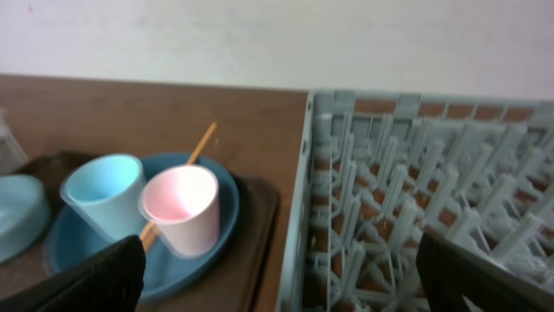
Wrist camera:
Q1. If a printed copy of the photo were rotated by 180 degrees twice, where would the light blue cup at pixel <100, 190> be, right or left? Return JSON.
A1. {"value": "left"}

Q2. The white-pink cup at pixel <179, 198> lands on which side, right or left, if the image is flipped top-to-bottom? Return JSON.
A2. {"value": "left"}

